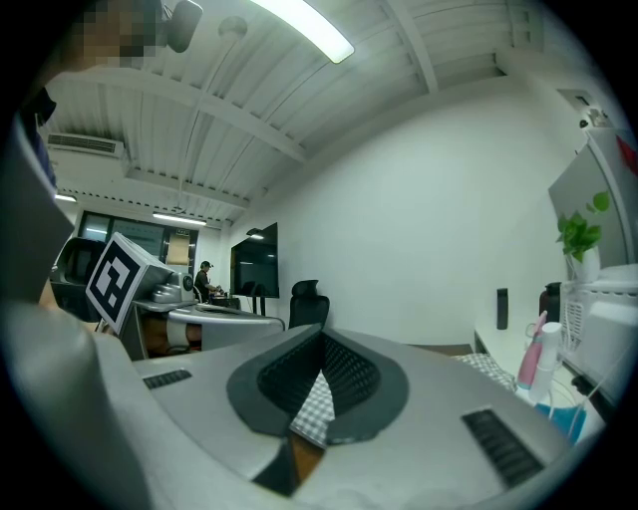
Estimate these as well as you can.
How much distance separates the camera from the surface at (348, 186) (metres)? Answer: 1.33
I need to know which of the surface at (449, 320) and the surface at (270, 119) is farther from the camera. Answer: surface at (270, 119)
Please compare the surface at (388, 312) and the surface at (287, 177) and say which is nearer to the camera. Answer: surface at (388, 312)
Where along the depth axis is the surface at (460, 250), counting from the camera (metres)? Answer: 0.71
